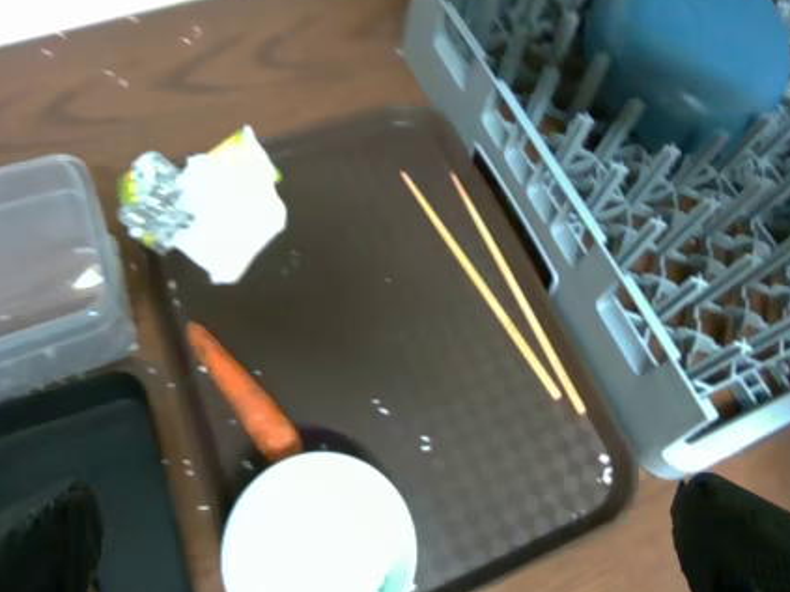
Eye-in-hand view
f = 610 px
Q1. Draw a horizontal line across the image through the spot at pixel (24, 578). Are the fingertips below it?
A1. No.

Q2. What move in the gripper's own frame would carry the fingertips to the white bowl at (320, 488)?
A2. Move 1.8 in to the left, 8.8 in down and 9.3 in forward.

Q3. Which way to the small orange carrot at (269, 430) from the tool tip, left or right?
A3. From what I can see, left.

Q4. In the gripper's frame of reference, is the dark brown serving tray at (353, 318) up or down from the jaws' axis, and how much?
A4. It's 6.4 in down in the gripper's frame.

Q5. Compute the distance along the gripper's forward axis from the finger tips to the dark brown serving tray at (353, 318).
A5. 14.2 in from the fingertips.

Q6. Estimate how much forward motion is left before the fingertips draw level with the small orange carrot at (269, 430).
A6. Estimated 10.5 in.

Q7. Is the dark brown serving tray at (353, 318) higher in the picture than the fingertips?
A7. Yes.

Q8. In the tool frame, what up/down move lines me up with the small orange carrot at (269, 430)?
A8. The gripper should go 7.9 in down.

